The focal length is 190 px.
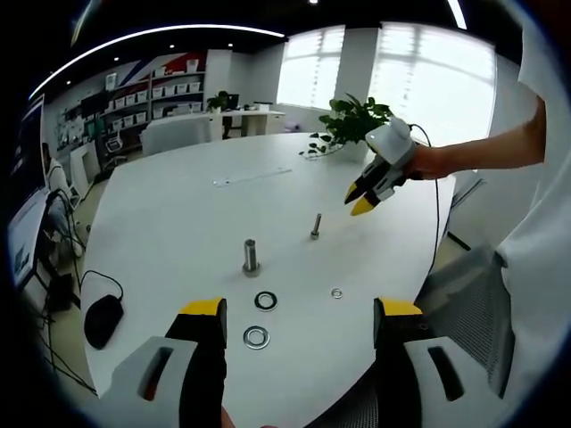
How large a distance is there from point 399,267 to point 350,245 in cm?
12.5

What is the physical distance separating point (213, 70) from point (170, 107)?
135.8 cm

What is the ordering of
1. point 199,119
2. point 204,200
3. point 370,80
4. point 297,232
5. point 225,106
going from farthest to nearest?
point 225,106, point 370,80, point 199,119, point 204,200, point 297,232

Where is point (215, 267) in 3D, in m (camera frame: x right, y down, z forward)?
(-0.147, 0.090, 0.310)

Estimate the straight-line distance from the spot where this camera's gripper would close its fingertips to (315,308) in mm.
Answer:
182

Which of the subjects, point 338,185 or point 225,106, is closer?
point 338,185

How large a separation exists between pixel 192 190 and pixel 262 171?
272 millimetres

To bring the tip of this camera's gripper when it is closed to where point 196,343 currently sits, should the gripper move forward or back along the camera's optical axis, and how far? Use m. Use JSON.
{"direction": "back", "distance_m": 0.058}

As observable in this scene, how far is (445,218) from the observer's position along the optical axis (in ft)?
1.97

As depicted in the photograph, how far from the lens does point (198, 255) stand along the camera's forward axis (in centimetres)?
32.5

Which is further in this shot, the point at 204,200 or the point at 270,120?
the point at 270,120

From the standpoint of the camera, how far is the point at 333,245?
0.40 metres

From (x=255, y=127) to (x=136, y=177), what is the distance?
9.130ft

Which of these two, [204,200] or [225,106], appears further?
[225,106]

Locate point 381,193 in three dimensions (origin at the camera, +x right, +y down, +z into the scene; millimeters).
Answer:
(157, -45, 323)

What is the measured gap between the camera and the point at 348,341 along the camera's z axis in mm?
230

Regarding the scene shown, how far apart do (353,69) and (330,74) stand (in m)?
0.57

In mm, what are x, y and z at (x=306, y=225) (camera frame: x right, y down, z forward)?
(23, 16, 447)

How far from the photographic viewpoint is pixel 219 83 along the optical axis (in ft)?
11.46

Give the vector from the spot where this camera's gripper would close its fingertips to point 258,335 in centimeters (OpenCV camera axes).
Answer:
(-5.8, 10.7, 10.9)

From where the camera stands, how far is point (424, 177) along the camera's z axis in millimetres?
303

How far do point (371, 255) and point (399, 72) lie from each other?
2878 millimetres

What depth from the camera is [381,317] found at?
3.25 inches

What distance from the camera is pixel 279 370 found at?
7.34 inches

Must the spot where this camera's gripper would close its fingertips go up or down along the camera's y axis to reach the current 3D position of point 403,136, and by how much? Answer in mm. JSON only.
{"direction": "up", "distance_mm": 189}

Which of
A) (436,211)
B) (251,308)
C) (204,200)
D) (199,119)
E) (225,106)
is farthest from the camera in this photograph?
(225,106)

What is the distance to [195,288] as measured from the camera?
10.48 inches
